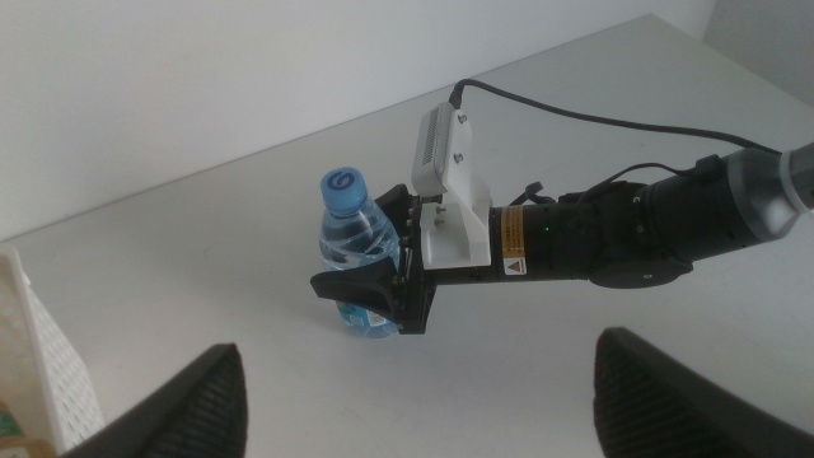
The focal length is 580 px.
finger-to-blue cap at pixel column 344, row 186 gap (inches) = 11
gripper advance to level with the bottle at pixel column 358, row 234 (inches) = 11
